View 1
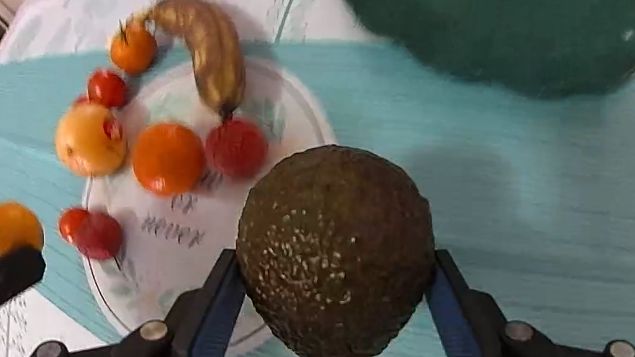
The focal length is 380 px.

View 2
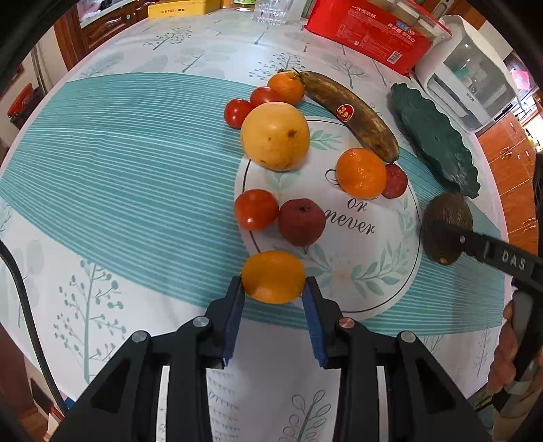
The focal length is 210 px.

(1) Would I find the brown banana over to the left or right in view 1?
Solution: left
